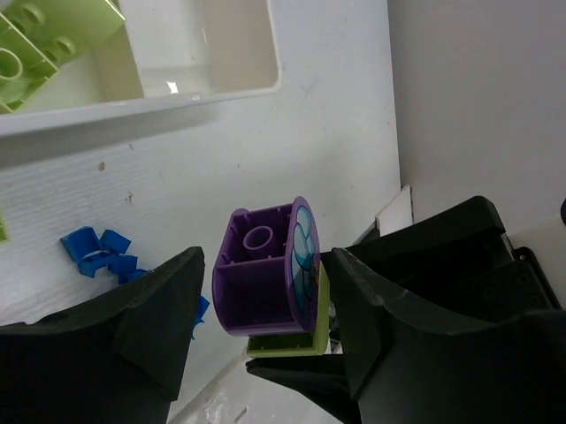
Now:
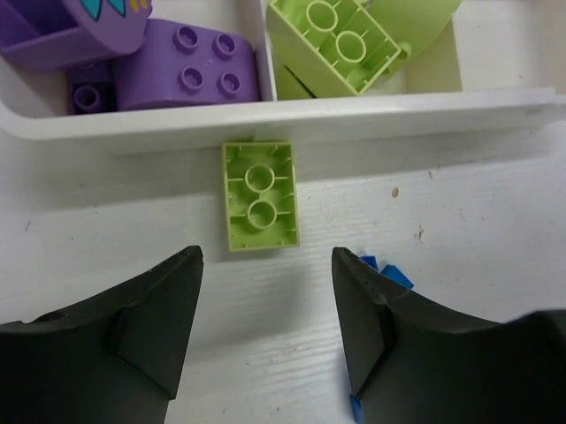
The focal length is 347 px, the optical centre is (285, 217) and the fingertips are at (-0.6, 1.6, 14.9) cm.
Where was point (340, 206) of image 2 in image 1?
[47, 188]
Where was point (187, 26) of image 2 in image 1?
out of view
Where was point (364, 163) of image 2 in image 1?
[65, 143]
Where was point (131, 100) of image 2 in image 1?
out of view
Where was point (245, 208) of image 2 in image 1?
out of view
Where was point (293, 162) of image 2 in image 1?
out of view
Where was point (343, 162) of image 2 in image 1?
[41, 145]
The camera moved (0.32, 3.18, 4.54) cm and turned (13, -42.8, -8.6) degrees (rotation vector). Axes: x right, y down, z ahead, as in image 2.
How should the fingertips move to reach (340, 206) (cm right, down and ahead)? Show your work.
In image 1: (47, 188)
Lens distortion: small
Corrected for the turn = (47, 188) rotated by (-13, 42.8, 8.6) degrees = (336, 257)
Shift in y = 257 - 206 = 51 px
Pixels from centre = 257 - 217 = 40 px
Depth = (focal length · move down - pixels from centre · move ahead) / shift = (347 · 3.18 - 40 · 4.54) / 51 = (1103.46 - 181.6) / 51 = 921.86 / 51 = 18.1 cm
Right of the camera = (x - centre x) · depth / focal length = (340 - 285) · 18.1 / 347 = 2.9 cm
Down from the camera = (y - centre y) · depth / focal length = (206 - 217) · 18.1 / 347 = -0.6 cm
From the fingertips = (right, down, depth) - fingertips = (2.9, -0.6, 18.1) - (-0.6, 1.6, 14.9) = (3.5, -2.2, 3.2) cm
Between the fingers? no
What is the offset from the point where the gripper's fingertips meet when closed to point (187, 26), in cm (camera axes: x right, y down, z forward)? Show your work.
In image 1: out of view, so can't triangulate
Depth ≈ 13.1 cm
Right of the camera = (x - centre x) · depth / focal length = (187 - 285) · 13.1 / 347 = -3.7 cm
Down from the camera = (y - centre y) · depth / focal length = (26 - 217) · 13.1 / 347 = -7.2 cm
From the fingertips = (right, down, depth) - fingertips = (-3.7, -7.2, 13.1) - (-0.6, 1.6, 14.9) = (-3.1, -8.8, -1.8) cm
Between the fingers? no
